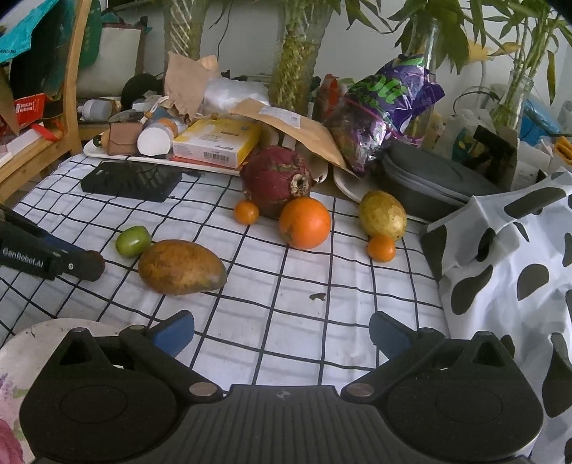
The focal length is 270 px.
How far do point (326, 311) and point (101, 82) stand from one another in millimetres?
999

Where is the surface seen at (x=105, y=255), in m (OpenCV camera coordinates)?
(-0.183, 0.007, 0.232)

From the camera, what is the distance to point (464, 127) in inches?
14.72

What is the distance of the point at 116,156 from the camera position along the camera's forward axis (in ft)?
1.111

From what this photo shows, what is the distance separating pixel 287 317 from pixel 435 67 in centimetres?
48.9

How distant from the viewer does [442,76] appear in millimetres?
684

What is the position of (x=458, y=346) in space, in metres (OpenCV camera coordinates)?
(0.061, 0.034, 0.074)

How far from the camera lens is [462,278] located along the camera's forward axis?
9.23 inches

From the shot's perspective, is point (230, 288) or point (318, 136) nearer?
point (230, 288)

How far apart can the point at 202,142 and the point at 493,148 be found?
0.496m

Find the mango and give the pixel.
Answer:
[181,272]

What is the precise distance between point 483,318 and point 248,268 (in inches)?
9.38

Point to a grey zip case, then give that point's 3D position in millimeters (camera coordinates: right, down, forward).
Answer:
(429, 182), at (181, -82, 288)

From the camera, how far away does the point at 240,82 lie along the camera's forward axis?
1.465 ft

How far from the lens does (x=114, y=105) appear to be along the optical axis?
678 mm

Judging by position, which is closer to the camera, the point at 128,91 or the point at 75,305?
the point at 75,305

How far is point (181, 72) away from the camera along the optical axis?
1.131ft

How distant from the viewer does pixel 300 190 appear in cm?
27.0

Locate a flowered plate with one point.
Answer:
(24, 353)

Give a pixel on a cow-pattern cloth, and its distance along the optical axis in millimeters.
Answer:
[507, 257], 203 millimeters

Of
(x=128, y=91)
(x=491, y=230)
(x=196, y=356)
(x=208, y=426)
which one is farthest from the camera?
(x=128, y=91)
